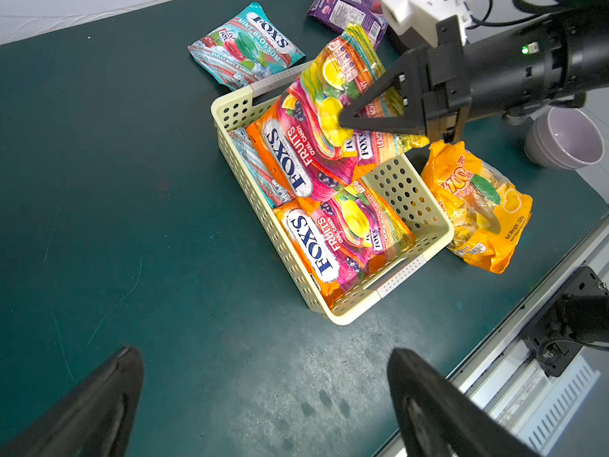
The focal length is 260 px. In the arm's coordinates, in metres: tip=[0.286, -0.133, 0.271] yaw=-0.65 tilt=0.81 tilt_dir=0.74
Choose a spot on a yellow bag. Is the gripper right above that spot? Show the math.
Yellow bag: pixel (487, 209)
Going straight down, the gripper lands at: (229, 323)
Error right in the picture ≈ 0.375 m
Error up in the picture ≈ 0.147 m
Picture right, in the arm's axes = (cos(yaw), sin(yaw)) = (cos(-0.65), sin(-0.65)) = (0.796, -0.605)
Picture up, in the arm's axes = (-sin(yaw), cos(yaw)) = (0.605, 0.796)
Move = error right × picture right + error up × picture up = 0.375 × (0.796, -0.605) + 0.147 × (0.605, 0.796) = (0.387, -0.110) m
Target = tip + move = (0.286, -0.133) + (0.387, -0.110) = (0.673, -0.243) m
Distance to move = √(0.387² + (-0.110)²) = 0.402 m
Lined up (within 0.02 m)? 0.402 ≥ 0.02, so no
